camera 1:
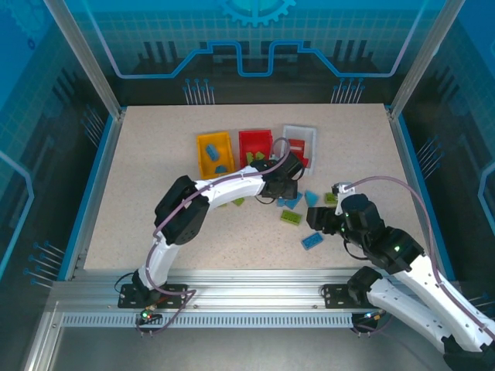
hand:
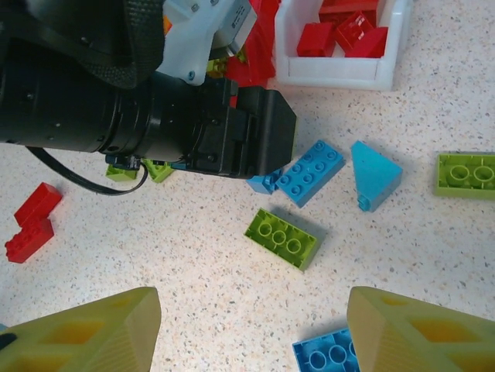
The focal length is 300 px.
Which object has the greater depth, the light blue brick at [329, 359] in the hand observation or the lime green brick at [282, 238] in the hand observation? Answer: the lime green brick
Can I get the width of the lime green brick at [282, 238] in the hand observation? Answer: approximately 32 millimeters
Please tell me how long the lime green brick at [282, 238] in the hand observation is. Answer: approximately 66 millimeters
